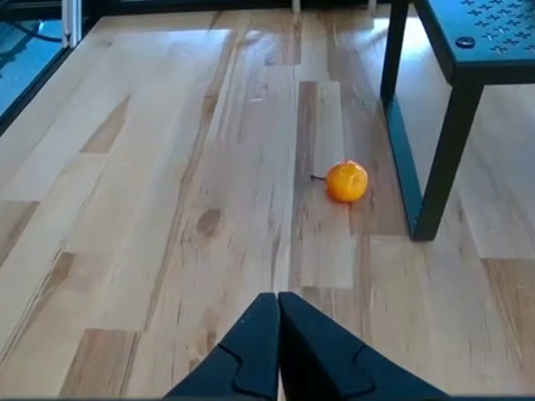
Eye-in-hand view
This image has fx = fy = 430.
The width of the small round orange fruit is 3.1 cm.
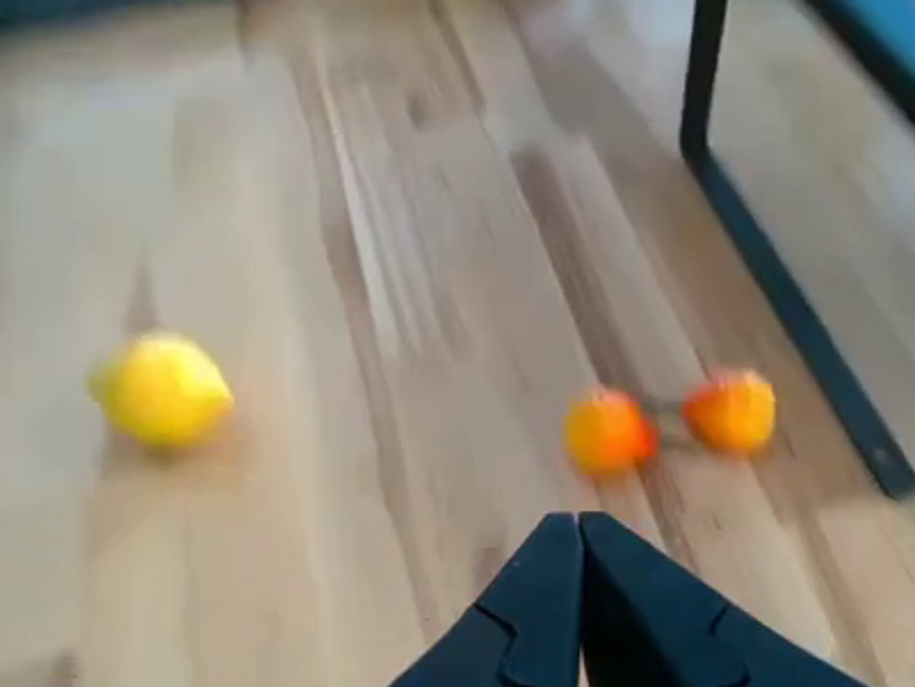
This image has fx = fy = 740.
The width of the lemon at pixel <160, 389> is 4.4 cm.
